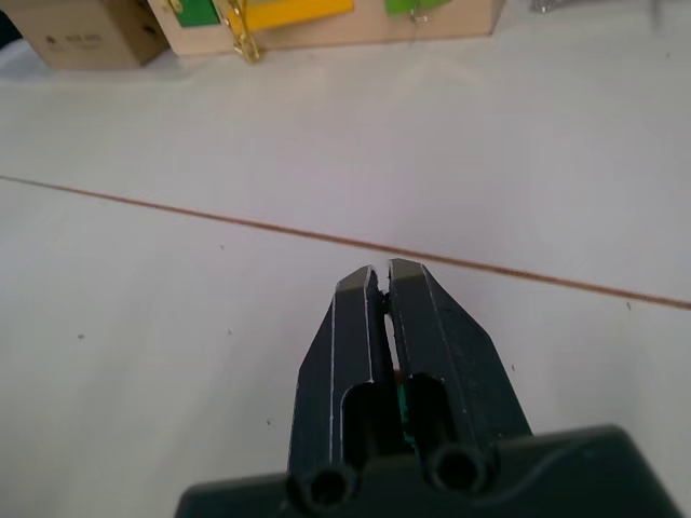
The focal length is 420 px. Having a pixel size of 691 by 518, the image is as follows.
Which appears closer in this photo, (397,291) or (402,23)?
(397,291)

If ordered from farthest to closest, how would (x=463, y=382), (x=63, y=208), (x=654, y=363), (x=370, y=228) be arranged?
(x=63, y=208)
(x=370, y=228)
(x=654, y=363)
(x=463, y=382)

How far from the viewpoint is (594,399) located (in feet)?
0.390

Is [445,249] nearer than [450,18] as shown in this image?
Yes

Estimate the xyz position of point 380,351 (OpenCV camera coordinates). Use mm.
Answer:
(6, 17, 72)

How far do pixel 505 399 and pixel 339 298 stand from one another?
36mm

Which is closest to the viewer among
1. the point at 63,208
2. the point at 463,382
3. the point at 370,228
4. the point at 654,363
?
the point at 463,382

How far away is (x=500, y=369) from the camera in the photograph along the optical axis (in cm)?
6.6

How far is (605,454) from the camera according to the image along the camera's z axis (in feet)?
0.158

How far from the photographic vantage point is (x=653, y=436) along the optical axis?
11.0cm

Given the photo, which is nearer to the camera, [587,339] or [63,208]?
[587,339]

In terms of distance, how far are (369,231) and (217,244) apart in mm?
75

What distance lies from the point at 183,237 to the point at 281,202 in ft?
0.174

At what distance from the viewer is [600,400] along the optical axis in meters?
0.118

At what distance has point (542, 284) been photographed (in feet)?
0.481

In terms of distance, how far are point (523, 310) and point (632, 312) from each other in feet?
0.107

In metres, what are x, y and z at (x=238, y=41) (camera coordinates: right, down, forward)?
(-0.084, -0.164, 0.325)

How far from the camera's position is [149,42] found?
1.257ft

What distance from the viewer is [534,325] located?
13.7 cm

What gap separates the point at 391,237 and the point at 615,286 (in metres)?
0.082

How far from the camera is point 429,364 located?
6.5cm

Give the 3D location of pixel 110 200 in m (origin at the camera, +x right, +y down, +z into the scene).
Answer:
(-0.143, -0.032, 0.255)

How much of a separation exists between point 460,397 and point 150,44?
1.423 ft
